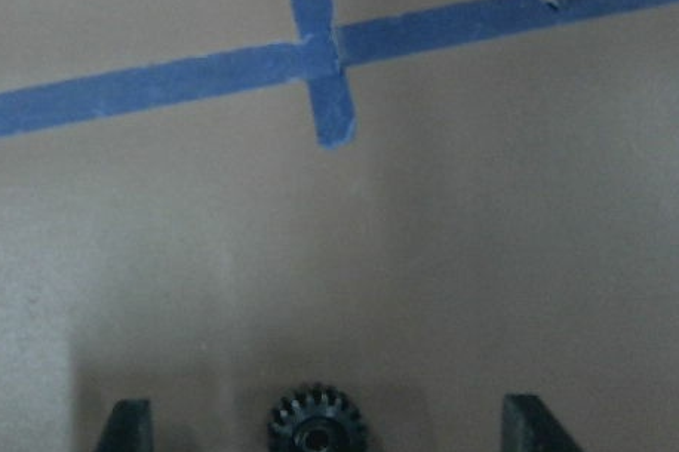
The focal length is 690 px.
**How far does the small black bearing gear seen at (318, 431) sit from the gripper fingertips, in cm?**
0.4 centimetres

